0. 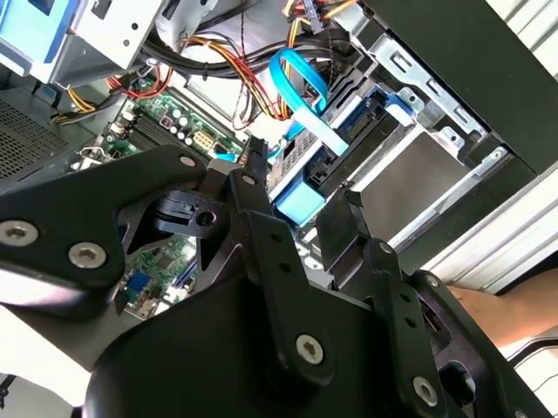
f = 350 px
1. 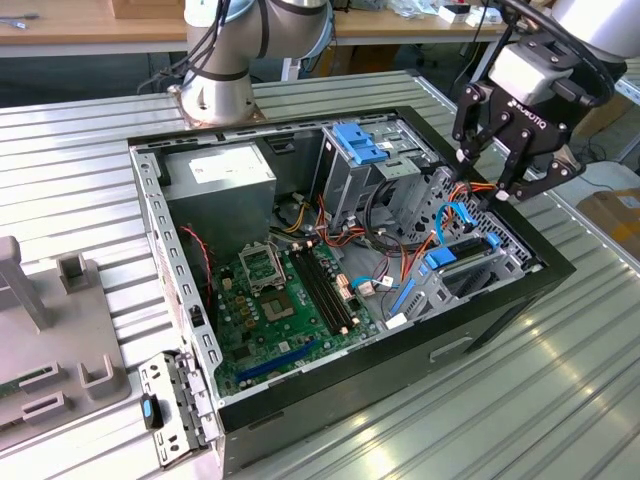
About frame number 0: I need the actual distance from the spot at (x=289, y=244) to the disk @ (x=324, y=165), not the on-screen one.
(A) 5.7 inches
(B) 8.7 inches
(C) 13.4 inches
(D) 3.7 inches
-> (A)
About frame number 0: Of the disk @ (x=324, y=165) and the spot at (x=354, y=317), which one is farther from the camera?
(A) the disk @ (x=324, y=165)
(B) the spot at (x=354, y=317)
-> (A)
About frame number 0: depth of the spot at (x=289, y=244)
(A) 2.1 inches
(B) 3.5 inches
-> (B)
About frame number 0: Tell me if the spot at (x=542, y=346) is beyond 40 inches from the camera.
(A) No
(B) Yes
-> (A)
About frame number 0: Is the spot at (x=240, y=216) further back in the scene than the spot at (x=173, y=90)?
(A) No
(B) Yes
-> (A)
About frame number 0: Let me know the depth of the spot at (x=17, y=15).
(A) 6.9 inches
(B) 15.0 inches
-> (A)
